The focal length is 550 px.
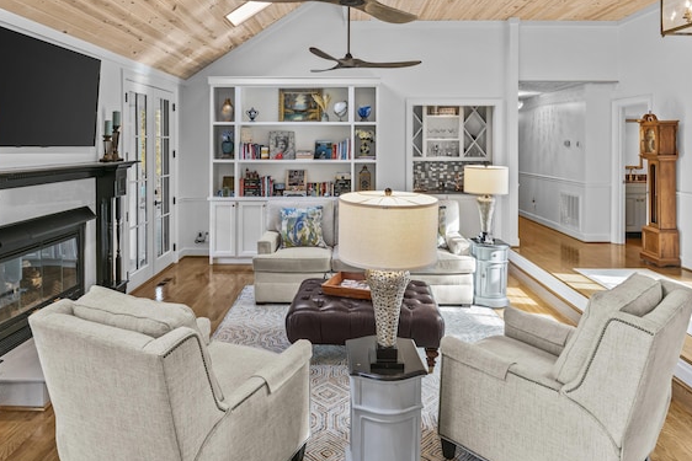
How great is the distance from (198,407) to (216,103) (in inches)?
243

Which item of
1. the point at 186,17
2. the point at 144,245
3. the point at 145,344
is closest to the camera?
the point at 145,344

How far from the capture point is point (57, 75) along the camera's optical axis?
410cm

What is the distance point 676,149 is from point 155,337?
624 cm

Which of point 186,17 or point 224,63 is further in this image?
point 224,63

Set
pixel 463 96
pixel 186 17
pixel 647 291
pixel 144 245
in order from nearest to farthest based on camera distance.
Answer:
pixel 647 291
pixel 186 17
pixel 144 245
pixel 463 96

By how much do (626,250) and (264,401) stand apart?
21.4ft

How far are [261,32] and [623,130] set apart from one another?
5.17 meters

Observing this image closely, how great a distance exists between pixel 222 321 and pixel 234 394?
2799mm

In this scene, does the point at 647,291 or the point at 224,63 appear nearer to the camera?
the point at 647,291

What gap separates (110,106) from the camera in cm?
524

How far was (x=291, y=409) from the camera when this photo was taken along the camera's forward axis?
2.42 m

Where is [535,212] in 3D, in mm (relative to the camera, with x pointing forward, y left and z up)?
(10109, -3484, 342)

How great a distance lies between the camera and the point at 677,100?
20.4 ft

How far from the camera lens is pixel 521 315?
296 centimetres

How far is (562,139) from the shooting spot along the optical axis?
8.82 metres

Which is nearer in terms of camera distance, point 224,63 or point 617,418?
point 617,418

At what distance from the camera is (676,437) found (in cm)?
284

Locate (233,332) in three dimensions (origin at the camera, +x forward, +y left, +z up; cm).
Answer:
(447, 92, -84)

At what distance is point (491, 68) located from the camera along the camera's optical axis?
24.3ft

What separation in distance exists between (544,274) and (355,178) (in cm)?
289

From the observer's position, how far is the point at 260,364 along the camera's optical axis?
261 cm

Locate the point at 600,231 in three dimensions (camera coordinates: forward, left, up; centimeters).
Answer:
(796, -368, -2)
